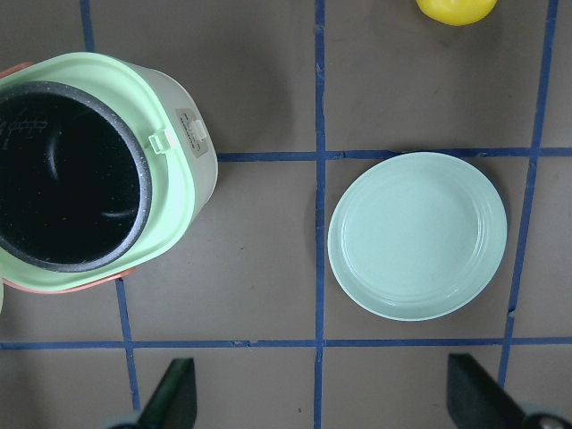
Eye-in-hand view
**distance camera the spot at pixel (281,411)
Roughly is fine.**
~55 cm

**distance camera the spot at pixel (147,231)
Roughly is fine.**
~32 cm

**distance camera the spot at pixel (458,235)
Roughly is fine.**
~47 cm

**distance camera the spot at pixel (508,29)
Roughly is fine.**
~42 cm

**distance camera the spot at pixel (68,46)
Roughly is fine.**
~43 cm

